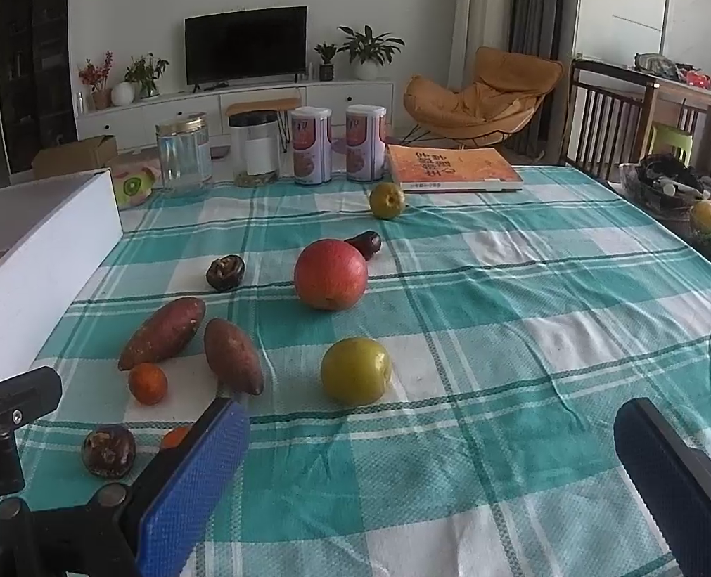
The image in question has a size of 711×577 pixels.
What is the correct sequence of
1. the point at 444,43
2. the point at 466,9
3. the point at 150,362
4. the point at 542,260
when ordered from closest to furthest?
the point at 150,362
the point at 542,260
the point at 466,9
the point at 444,43

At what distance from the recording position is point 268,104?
258.7 cm

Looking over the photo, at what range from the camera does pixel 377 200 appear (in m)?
0.555

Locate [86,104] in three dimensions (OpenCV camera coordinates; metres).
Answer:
(-2.085, -1.317, 2.576)

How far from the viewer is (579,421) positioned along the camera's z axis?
0.274 metres

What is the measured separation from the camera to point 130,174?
64.8cm

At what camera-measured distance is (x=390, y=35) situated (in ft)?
8.623

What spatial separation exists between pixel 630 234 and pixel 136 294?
642 millimetres

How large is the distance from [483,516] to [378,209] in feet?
1.360

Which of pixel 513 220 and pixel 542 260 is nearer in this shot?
pixel 542 260

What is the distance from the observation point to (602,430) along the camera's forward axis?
0.871 ft

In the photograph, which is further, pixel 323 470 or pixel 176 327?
pixel 176 327

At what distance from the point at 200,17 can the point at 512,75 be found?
6.888 ft

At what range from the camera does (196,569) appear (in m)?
0.198

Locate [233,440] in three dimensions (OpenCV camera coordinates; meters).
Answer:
(-0.034, 0.041, 0.110)

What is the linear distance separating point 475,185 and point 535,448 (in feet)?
1.536

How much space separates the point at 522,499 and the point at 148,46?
130.39 inches

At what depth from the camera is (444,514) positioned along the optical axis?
22.9 centimetres

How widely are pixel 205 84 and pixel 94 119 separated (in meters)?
0.876

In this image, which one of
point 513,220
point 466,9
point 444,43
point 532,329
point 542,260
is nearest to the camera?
point 532,329

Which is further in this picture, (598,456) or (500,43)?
(500,43)

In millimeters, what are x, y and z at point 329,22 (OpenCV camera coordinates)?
(-245, -1791, 2553)

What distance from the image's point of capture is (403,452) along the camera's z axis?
0.883 ft
